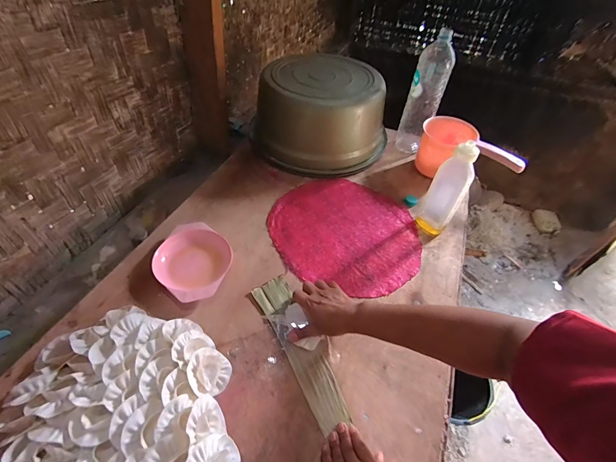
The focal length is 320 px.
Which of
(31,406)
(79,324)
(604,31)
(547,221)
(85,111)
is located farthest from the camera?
(547,221)

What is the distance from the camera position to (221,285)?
615 millimetres

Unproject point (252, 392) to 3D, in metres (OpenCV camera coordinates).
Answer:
(-0.085, 0.249, 0.489)

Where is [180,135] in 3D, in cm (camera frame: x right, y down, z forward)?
(-37.9, -28.3, 93.8)

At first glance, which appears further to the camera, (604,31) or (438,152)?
(604,31)

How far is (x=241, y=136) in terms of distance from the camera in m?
1.15

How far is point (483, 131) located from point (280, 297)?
76.41 inches

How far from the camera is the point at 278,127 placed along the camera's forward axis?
820mm

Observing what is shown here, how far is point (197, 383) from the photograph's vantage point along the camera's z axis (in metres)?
0.47

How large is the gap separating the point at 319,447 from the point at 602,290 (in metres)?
2.15

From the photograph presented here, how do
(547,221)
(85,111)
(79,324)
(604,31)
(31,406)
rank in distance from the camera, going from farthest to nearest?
1. (547,221)
2. (604,31)
3. (85,111)
4. (79,324)
5. (31,406)

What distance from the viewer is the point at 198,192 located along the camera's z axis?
0.80 metres

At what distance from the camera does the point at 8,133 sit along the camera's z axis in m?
0.54

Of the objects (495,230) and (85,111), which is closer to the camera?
(85,111)

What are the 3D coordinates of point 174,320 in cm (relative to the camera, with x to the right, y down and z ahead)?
(-22.8, 15.4, 54.1)

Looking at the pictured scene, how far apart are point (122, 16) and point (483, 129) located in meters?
2.00

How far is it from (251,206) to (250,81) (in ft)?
2.18

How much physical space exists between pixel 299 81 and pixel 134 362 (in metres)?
0.74

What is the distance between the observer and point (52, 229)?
2.208ft

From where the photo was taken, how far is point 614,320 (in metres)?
1.65

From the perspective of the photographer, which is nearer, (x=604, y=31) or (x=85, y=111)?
(x=85, y=111)

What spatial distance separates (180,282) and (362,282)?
35.7 cm

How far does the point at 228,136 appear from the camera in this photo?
39.66 inches
